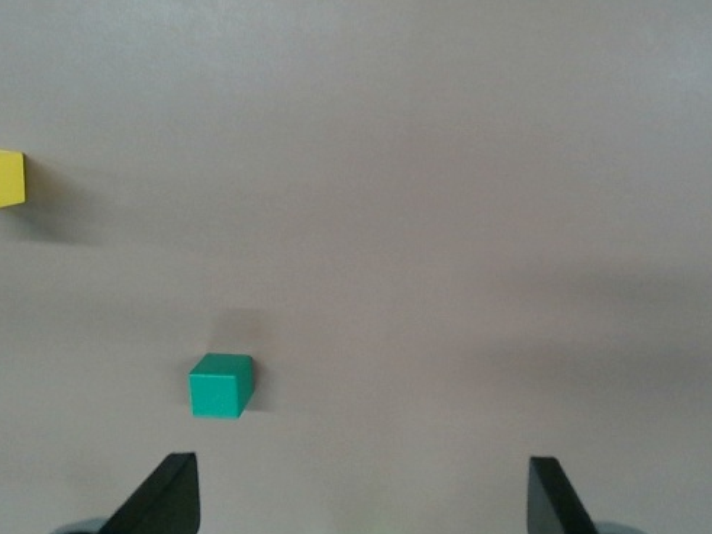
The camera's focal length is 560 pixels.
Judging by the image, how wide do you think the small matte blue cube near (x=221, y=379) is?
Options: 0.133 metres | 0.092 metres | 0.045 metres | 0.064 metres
0.064 metres
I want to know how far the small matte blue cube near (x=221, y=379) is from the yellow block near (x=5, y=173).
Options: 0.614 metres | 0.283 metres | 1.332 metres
0.283 metres
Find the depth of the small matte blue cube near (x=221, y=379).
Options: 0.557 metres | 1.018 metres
0.557 metres
